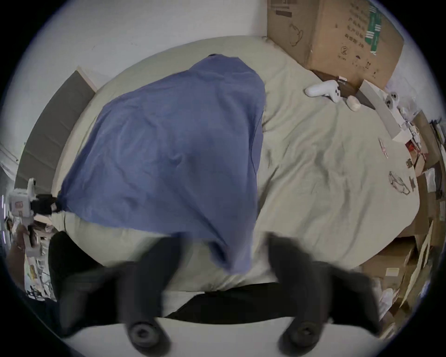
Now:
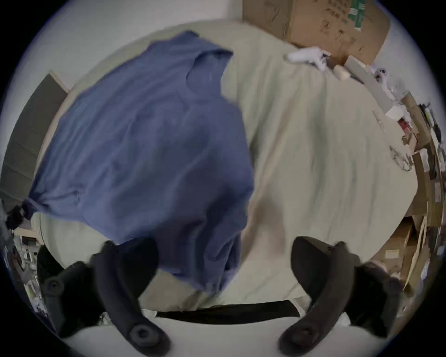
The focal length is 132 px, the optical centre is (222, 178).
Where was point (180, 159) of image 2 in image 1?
[225, 187]
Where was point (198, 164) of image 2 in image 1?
[236, 191]
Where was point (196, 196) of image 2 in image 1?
[235, 210]
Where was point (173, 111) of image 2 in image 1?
[218, 153]
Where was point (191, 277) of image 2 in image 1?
[227, 262]
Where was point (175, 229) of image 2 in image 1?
[221, 230]
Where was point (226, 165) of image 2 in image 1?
[253, 192]
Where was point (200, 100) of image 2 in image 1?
[236, 146]
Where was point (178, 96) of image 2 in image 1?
[221, 142]
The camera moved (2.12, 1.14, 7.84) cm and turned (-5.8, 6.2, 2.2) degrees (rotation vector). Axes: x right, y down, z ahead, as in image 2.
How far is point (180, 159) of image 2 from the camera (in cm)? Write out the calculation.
In image 1: (225, 187)
Lens distortion: small
Without the rotation = (225, 187) rotated by (5.8, -6.2, -2.2) degrees = (211, 174)
Parallax in x = 211 - 180 = 31 px
Pixels from centre = 211 - 222 = -11 px
Depth = (focal length × move right - pixels from centre × move ahead) / parallax = (132 × 2.12 - (-11) × 7.84) / 31 = (279.84 - (-86.24)) / 31 = 366.08 / 31 = 11.8 cm
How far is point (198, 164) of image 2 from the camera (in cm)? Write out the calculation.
In image 1: (236, 191)
Lens distortion: small
Without the rotation = (236, 191) rotated by (5.8, -6.2, -2.2) degrees = (222, 177)
Parallax in x = 222 - 198 = 24 px
Pixels from centre = 222 - 222 = 0 px
Depth = (focal length × move right - pixels from centre × move ahead) / parallax = (132 × 2.12 - 0 × 7.84) / 24 = (279.84 - 0) / 24 = 279.84 / 24 = 11.7 cm
